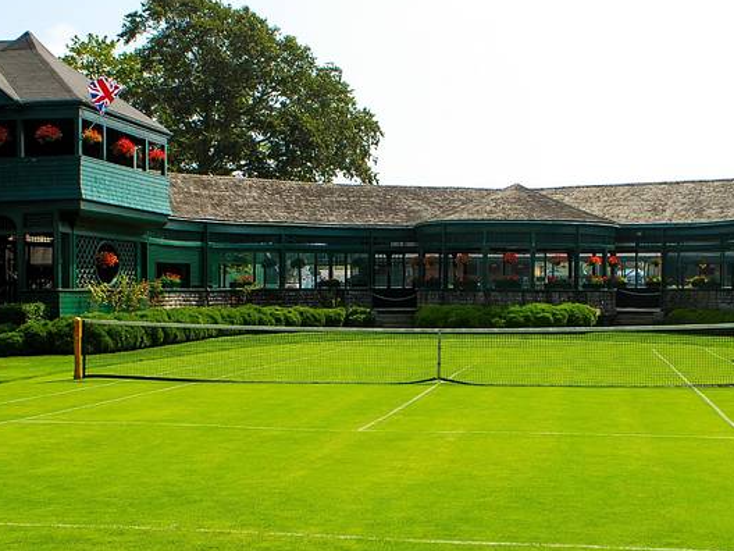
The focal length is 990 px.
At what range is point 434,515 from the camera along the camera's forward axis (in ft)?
29.2

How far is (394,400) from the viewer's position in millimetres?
17441

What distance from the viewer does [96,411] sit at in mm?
16321

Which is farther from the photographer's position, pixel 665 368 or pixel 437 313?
pixel 437 313

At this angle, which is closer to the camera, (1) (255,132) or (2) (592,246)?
(2) (592,246)

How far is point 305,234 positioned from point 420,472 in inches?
1294

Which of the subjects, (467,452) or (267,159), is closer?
(467,452)

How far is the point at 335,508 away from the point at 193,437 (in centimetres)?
474

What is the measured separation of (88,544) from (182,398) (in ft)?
32.9

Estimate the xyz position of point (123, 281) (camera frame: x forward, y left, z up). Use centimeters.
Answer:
(3240, 788, -20)

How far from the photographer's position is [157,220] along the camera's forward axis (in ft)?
118

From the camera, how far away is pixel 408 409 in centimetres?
1611

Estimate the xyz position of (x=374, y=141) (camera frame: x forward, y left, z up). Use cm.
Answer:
(6668, -52, 901)

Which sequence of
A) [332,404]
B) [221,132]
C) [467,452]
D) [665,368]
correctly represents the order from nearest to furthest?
[467,452]
[332,404]
[665,368]
[221,132]

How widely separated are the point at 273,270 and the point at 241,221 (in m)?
2.93

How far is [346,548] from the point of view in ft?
25.6

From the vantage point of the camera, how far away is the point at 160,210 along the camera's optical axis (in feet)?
118

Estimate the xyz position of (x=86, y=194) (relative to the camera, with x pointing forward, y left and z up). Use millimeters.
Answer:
(30808, 8592, 2497)

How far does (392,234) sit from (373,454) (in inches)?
1305

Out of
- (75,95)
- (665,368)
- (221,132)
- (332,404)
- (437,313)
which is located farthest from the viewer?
(221,132)

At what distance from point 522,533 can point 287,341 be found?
2672 centimetres

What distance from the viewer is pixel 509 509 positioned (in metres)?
9.08

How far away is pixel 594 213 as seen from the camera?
47.7 meters
